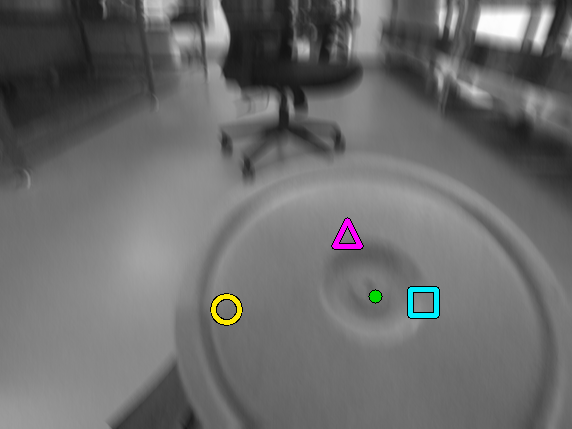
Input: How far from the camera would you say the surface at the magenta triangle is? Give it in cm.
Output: 8.0 cm.
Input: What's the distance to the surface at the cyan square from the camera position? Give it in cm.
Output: 7.5 cm.
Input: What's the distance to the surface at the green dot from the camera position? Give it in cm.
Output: 7.4 cm.
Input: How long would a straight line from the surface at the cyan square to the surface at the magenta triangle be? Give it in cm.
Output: 2.2 cm.
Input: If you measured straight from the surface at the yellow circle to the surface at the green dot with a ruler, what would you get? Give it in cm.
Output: 3.1 cm.
